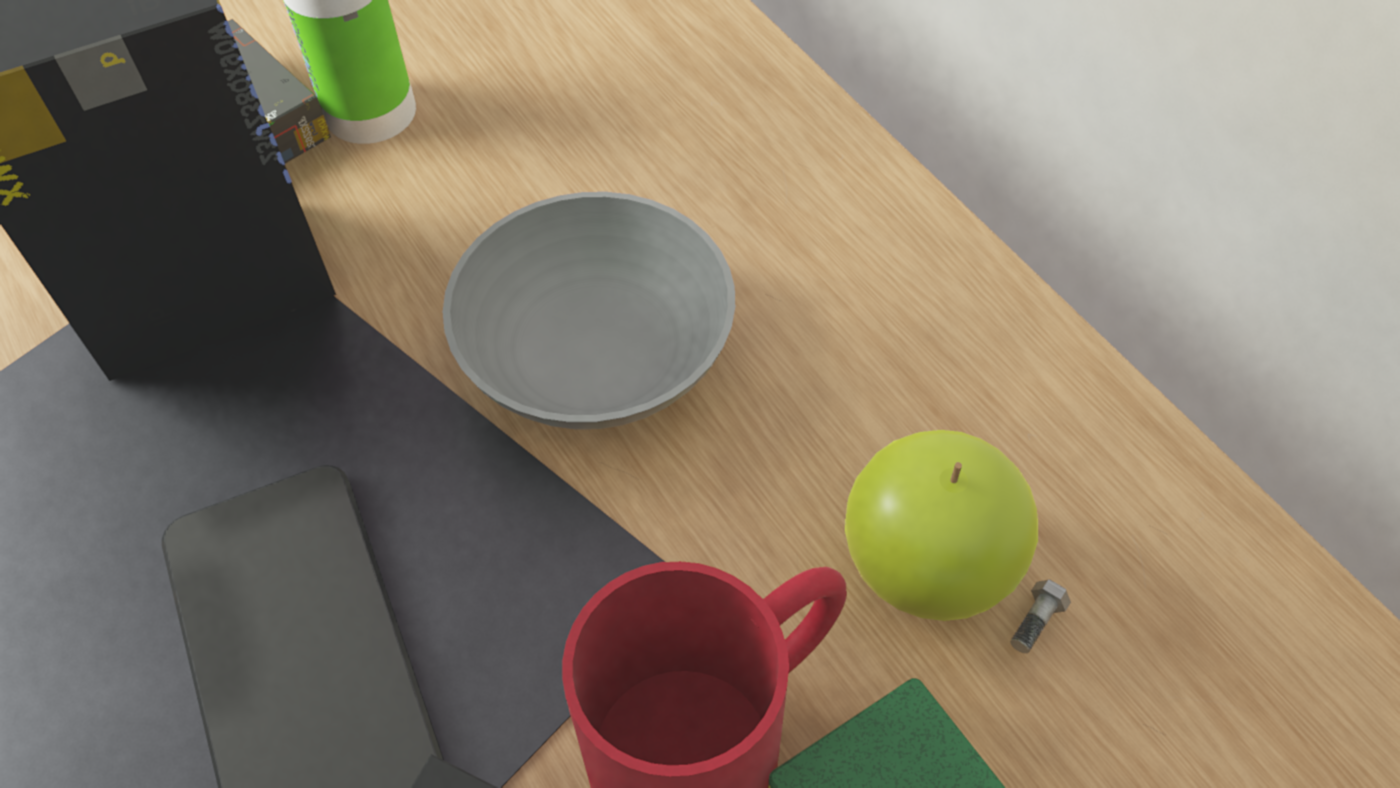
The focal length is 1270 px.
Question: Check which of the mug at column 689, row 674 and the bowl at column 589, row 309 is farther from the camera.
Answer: The bowl

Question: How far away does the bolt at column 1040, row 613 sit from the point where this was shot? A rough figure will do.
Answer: 46cm

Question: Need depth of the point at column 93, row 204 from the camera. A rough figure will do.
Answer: 47cm

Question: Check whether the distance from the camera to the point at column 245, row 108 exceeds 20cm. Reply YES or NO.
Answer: YES

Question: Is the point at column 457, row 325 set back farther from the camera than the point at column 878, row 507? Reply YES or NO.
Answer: YES

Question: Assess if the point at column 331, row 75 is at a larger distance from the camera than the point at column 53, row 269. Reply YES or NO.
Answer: YES

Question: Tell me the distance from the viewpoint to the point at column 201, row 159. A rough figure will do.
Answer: 48cm

